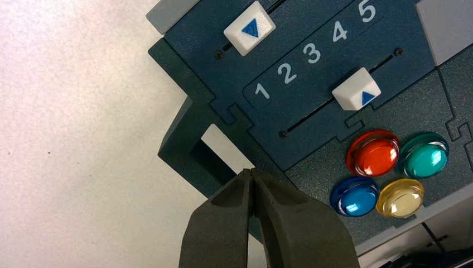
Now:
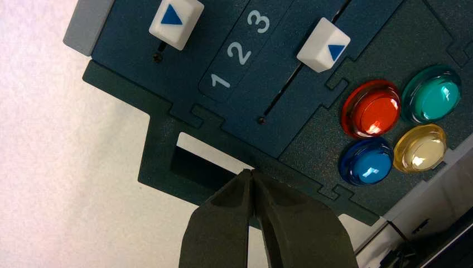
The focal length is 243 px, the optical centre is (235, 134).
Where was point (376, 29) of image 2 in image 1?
moved
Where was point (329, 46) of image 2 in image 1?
moved
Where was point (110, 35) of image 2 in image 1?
moved
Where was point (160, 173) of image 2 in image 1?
moved
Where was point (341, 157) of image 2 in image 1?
moved
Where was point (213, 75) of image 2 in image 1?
moved
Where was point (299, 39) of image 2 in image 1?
moved
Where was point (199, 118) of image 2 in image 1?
moved
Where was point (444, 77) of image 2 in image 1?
moved
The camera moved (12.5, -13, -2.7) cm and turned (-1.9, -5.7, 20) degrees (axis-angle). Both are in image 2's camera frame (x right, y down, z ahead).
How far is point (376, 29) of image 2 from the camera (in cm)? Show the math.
Match in image 1: it moved, so can't triangulate
Depth by eye ≈ 10.8 cm
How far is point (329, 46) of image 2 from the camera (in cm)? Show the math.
Match in image 1: it moved, so can't triangulate
Depth by eye ≈ 9.9 cm
